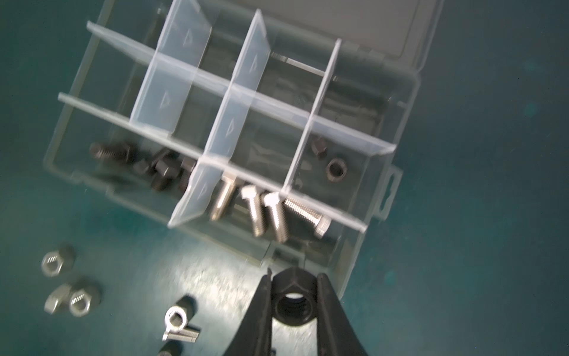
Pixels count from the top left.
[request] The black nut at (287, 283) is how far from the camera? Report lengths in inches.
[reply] Around 3.4 in.
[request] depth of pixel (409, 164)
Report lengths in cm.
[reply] It's roughly 21.7 cm from the lens.
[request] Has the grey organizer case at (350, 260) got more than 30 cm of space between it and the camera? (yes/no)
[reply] no
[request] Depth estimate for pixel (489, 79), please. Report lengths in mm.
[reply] That's 216 mm.
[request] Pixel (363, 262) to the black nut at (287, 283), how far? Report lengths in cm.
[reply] About 15.8 cm, straight-line.
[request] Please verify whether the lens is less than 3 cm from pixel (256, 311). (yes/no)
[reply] no
